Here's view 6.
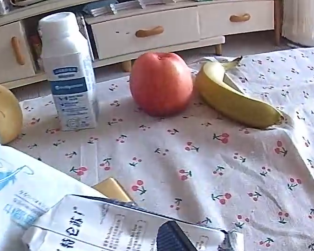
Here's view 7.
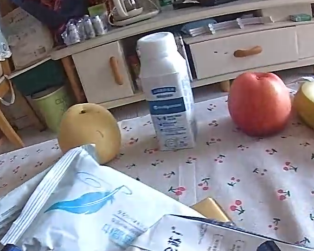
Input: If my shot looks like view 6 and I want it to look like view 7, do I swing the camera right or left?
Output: left
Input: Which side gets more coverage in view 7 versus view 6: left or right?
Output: left
